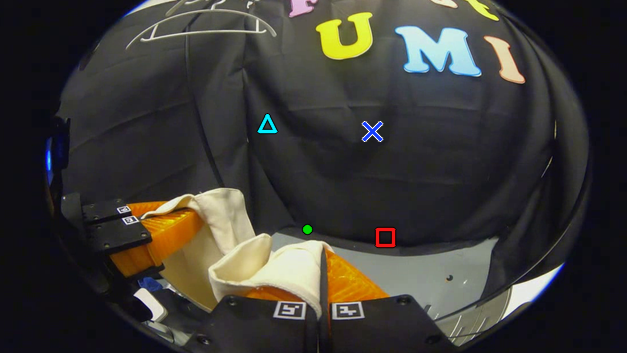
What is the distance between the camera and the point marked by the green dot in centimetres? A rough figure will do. 109
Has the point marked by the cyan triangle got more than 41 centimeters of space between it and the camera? yes
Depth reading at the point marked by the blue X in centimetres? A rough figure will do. 70
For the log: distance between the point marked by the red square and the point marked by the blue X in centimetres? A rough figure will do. 65
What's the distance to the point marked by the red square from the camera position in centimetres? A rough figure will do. 90
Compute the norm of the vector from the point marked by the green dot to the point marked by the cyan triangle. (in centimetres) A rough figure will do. 74
